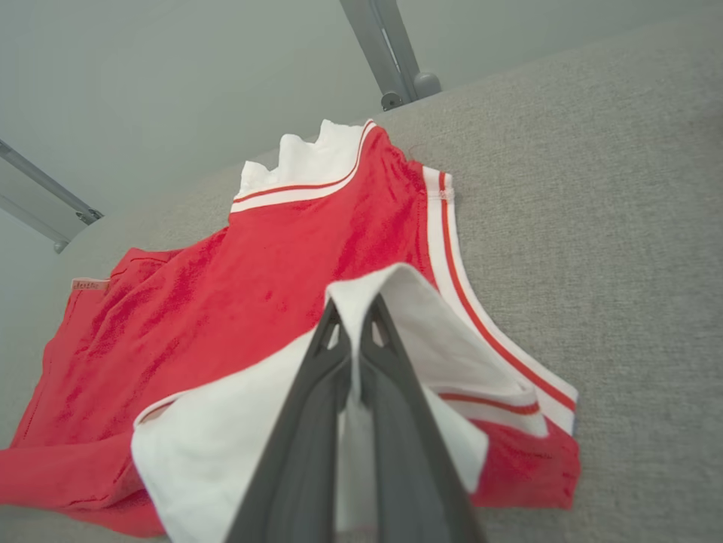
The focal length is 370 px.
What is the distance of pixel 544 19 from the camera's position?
1.578 ft

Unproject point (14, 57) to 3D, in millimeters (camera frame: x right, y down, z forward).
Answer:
(-618, -382, 592)

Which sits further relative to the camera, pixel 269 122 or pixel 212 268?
pixel 269 122

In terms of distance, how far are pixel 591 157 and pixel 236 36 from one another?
0.53 m

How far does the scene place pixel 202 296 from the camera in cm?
26.7

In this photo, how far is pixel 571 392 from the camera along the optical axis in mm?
147

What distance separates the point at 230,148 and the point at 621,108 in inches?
26.35

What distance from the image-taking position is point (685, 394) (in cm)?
13.3

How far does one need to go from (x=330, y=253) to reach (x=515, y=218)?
10.6cm

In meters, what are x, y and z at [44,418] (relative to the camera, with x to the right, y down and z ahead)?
(-0.243, 0.113, 0.262)

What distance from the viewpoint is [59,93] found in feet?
2.12

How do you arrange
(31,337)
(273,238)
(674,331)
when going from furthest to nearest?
(31,337)
(273,238)
(674,331)

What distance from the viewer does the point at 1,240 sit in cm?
80.1

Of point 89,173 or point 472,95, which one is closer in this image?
point 472,95

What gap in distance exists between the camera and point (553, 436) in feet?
0.44

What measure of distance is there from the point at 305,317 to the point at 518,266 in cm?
11.4

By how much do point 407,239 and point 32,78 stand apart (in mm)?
830

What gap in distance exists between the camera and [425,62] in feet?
1.81

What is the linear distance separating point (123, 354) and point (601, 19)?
65.4cm

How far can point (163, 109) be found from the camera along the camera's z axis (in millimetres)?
654

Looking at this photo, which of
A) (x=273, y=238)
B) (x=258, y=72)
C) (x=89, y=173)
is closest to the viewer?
(x=273, y=238)

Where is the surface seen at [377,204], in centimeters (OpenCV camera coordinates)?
(1.0, -4.3, 23.7)
